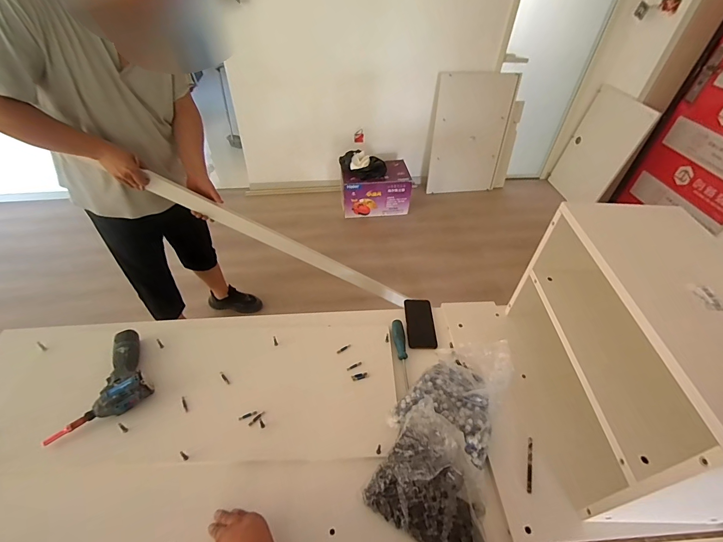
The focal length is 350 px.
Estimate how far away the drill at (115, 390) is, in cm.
79.0
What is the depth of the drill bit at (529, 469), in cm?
72.5
